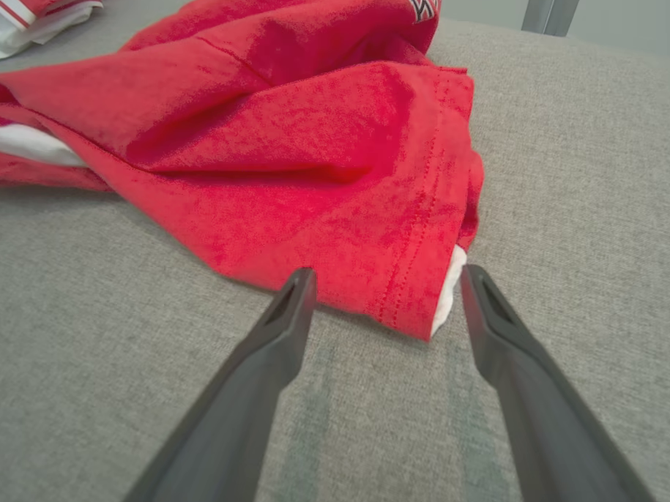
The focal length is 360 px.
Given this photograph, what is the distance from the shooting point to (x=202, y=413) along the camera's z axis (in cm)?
6.6

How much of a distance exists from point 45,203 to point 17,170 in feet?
0.072

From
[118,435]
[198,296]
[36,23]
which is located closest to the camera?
[118,435]

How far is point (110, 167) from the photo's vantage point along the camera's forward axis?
16.4 cm

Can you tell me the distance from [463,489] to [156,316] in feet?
0.398

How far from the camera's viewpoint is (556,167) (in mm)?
165

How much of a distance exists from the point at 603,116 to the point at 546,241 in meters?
0.108

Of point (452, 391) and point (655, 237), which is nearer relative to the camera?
point (452, 391)

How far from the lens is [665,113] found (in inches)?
7.37

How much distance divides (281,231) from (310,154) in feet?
0.109

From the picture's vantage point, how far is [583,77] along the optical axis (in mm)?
216

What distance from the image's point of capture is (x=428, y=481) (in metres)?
0.101

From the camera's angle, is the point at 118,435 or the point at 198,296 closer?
the point at 118,435

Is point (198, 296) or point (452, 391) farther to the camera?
point (198, 296)

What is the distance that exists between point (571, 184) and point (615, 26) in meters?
0.494

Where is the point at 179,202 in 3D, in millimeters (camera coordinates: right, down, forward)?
(-66, -21, 161)

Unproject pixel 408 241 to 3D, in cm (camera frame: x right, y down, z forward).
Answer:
(2.6, -0.3, 12.3)

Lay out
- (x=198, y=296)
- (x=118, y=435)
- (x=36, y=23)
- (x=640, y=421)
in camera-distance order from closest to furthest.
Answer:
(x=640, y=421) < (x=118, y=435) < (x=198, y=296) < (x=36, y=23)

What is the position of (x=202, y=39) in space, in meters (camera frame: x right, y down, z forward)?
(-0.054, -0.087, 0.151)

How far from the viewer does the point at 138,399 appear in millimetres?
127

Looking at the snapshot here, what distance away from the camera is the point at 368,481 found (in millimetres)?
102

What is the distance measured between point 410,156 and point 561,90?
14.8 cm

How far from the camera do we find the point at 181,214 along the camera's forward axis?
15.9 cm
